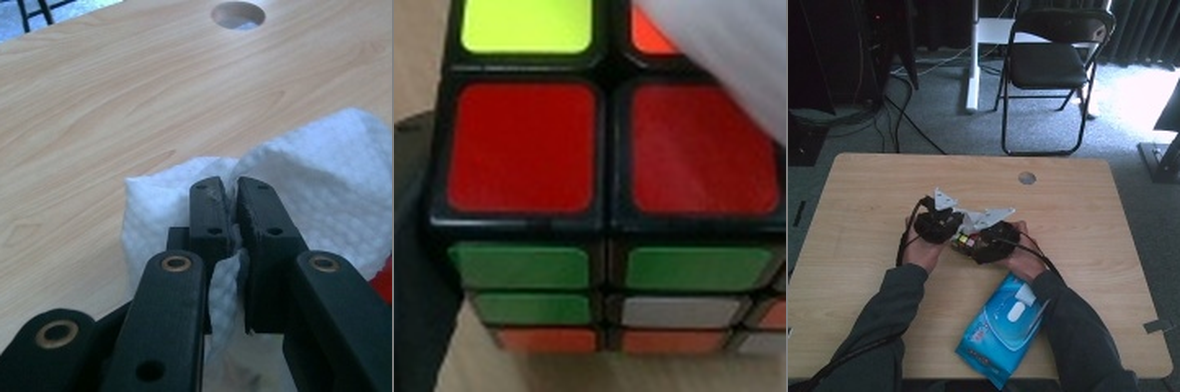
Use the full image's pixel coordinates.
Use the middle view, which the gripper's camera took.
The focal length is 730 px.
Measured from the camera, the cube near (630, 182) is seven centimetres away.
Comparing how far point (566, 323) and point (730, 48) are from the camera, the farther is point (566, 323).
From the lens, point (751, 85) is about seven centimetres away.
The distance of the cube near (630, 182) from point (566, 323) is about three centimetres.
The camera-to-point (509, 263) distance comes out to seven centimetres.
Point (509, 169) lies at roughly seven centimetres from the camera.
